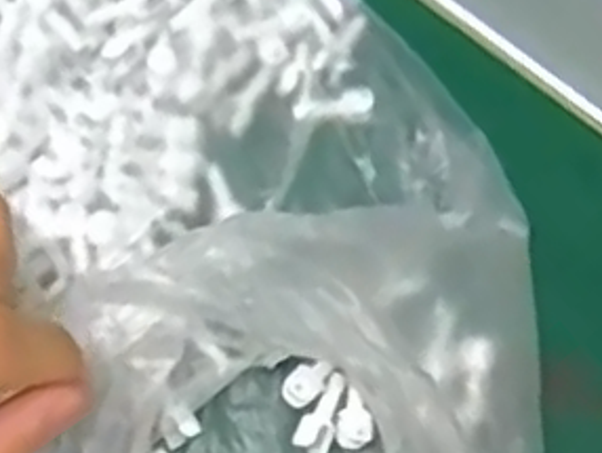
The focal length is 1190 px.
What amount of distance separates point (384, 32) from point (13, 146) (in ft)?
0.373

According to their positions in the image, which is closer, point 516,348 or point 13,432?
point 13,432

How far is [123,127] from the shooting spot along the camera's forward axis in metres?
0.335

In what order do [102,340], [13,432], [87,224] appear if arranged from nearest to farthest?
[13,432], [102,340], [87,224]

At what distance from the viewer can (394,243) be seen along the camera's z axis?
0.321 m

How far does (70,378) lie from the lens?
10.55 inches

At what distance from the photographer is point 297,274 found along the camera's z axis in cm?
28.8

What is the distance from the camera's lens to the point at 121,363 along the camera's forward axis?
11.80 inches

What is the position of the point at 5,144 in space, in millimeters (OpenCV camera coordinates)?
(-81, -22, 327)

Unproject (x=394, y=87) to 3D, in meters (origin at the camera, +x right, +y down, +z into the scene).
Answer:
(0.028, -0.041, 0.349)

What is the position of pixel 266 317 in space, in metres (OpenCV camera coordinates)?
(-0.008, 0.022, 0.287)

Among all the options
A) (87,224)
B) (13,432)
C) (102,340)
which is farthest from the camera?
(87,224)

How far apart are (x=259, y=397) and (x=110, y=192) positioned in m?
0.070

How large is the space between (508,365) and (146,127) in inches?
4.79

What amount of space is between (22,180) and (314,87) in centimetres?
8.6

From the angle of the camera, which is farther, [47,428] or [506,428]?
[506,428]

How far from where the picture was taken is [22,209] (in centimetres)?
32.8

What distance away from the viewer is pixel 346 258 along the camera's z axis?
0.959 feet

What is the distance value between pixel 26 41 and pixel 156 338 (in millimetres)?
92

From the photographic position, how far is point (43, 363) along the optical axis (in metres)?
0.262

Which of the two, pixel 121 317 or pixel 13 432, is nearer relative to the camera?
pixel 13 432

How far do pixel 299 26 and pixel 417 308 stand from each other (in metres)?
0.089

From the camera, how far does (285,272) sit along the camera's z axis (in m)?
0.287
